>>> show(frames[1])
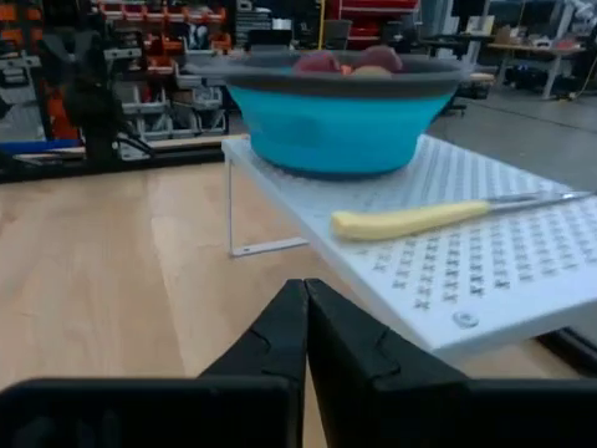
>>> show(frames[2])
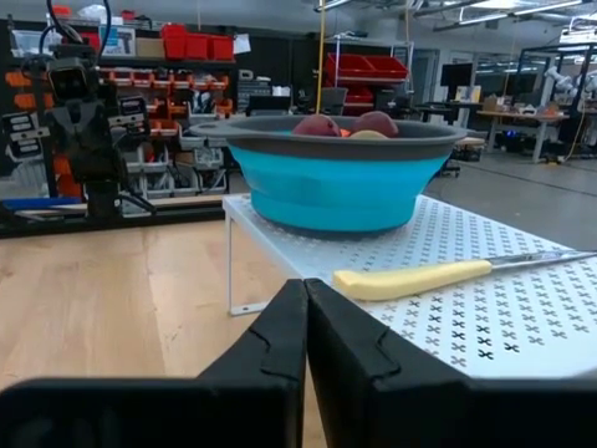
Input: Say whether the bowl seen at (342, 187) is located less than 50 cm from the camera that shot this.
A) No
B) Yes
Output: B
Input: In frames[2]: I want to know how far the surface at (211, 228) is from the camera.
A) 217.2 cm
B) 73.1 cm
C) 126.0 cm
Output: B
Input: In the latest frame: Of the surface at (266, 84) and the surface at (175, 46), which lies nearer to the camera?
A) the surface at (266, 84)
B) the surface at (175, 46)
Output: B
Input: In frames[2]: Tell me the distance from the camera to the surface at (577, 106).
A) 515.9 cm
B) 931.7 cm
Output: A
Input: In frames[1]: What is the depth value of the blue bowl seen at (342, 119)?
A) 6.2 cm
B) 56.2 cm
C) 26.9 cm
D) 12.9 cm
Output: C
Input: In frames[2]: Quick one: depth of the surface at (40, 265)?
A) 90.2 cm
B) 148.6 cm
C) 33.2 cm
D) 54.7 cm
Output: D
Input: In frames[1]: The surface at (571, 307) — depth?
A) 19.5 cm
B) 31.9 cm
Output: A
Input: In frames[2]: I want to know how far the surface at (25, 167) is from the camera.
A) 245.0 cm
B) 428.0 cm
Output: A
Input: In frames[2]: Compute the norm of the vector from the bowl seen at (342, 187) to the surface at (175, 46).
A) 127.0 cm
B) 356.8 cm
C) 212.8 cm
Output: C
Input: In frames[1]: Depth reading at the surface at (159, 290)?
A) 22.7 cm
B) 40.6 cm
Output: B
